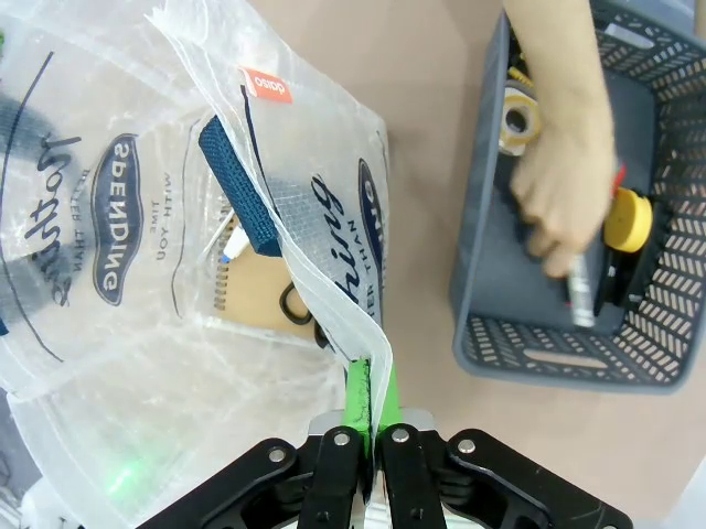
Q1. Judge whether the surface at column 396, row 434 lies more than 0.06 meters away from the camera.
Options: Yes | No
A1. Yes

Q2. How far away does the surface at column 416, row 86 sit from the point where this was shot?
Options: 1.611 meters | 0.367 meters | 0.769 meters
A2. 0.367 meters

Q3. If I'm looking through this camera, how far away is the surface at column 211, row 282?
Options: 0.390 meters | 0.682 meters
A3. 0.390 meters

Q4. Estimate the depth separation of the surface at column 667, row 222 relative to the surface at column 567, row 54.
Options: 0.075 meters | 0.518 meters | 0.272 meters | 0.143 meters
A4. 0.075 meters

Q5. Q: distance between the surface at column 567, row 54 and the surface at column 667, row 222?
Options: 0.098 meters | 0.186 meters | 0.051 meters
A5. 0.186 meters

